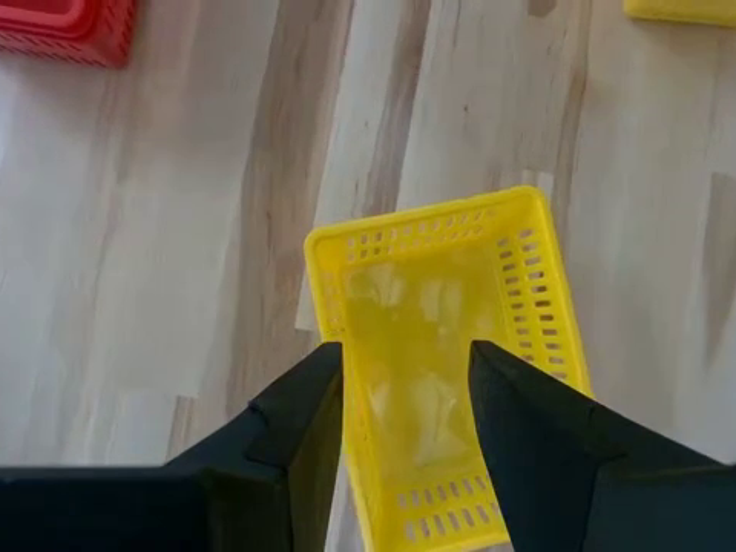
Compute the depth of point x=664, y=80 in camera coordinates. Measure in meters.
Roughly 0.300 meters.
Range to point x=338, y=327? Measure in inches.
That's 9.9 inches.
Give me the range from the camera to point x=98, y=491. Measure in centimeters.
Around 3.5 centimeters.
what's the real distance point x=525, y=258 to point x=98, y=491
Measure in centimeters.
My estimate is 24.2 centimeters.
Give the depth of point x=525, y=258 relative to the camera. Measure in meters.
It's 0.254 meters away.
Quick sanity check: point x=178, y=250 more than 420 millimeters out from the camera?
no
